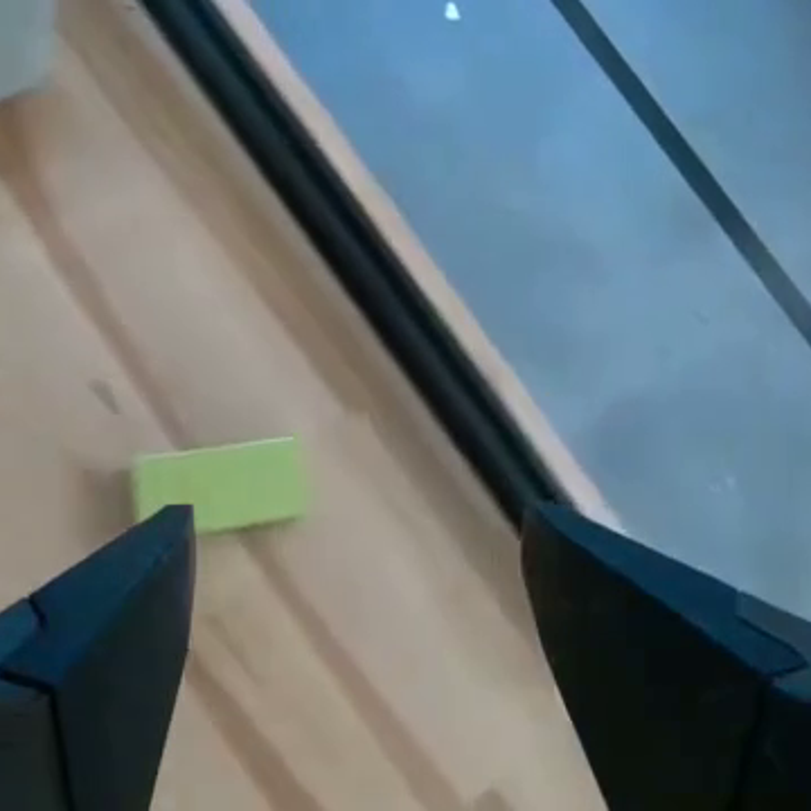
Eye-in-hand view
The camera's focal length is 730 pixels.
[request] How much farther forward along the gripper's axis is the black frame rail than the fingertips? (in cm) Reply in plain English.
[reply] 21.6 cm in the pointing direction.
[request] whats the distance gripper tips -> the yellow-green block
(in cm) Reply in plain English.
[reply] 15.7 cm away.
[request] Seen from my wrist camera, is the black frame rail above or below my line, and how far? (in cm) Reply in plain English.
[reply] 1.0 cm up in the wrist view.
